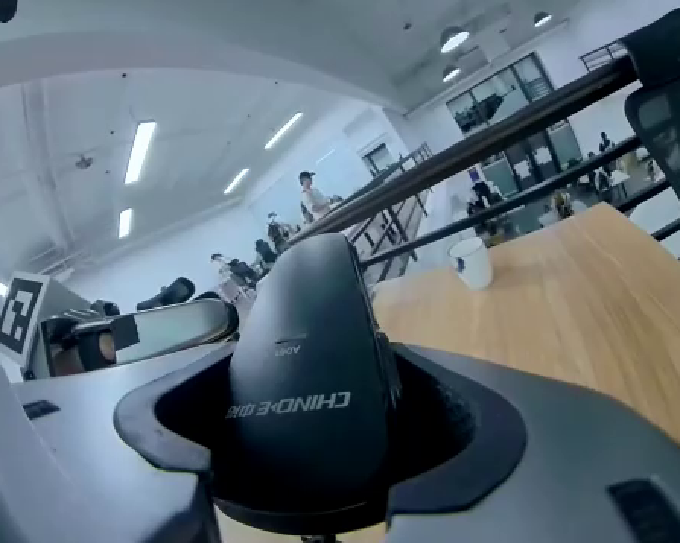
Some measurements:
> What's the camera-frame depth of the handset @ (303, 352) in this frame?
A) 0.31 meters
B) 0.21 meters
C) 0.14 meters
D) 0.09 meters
D)
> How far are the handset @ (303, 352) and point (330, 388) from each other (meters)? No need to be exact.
0.02 meters
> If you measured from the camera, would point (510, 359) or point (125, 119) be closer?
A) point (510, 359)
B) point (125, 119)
A)
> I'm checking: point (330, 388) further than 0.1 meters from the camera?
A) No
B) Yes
A)
